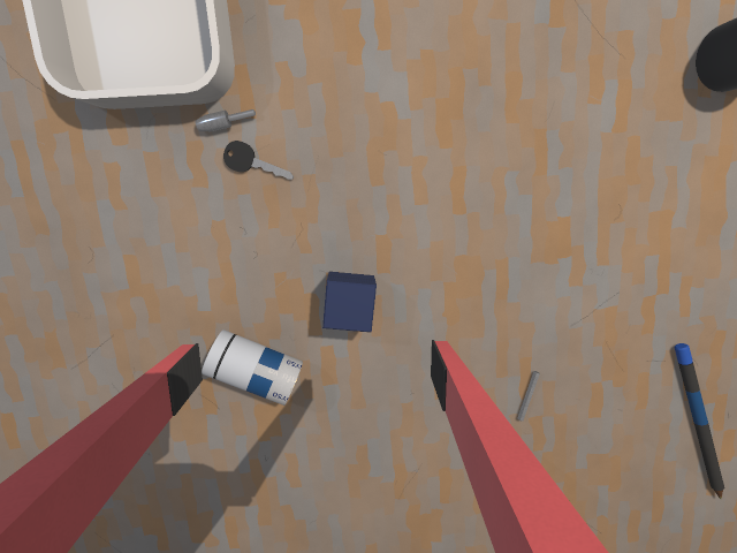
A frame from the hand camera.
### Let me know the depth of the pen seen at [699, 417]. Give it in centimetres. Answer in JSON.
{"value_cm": 32.3}

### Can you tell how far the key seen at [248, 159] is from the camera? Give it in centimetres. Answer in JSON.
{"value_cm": 27.4}

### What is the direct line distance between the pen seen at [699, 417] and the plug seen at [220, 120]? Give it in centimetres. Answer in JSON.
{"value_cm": 41.7}

